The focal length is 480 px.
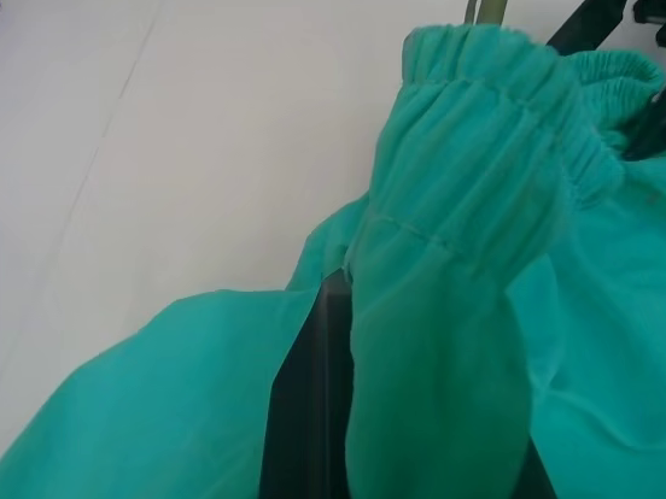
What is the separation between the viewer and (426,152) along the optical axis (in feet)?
0.220

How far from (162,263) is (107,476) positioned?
0.114 m

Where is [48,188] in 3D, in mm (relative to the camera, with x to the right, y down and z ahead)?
(-183, -39, 303)

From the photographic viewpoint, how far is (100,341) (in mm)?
232

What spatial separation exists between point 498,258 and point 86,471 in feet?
0.552

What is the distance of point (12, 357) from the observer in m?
0.236

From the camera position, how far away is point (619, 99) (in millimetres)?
183

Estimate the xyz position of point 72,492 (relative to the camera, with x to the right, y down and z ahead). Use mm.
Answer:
(-89, 84, 164)

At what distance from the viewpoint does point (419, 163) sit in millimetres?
67

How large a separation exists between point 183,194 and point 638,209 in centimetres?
22.7

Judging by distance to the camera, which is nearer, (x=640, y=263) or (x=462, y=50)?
(x=462, y=50)

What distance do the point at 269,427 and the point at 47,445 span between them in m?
0.154

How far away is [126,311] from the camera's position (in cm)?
23.9

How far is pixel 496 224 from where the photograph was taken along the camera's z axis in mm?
63

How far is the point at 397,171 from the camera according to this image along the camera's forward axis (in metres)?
0.069

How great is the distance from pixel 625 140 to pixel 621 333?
8.0 cm

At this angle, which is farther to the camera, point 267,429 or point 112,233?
point 112,233

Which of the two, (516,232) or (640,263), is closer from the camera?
(516,232)

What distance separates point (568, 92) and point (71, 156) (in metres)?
0.329

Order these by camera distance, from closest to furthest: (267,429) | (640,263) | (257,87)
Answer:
(267,429)
(640,263)
(257,87)

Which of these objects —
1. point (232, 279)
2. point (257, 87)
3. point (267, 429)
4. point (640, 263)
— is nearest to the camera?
point (267, 429)

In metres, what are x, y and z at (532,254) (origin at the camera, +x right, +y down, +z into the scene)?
(0.027, 0.001, 0.064)

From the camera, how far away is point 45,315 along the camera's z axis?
24.7 cm
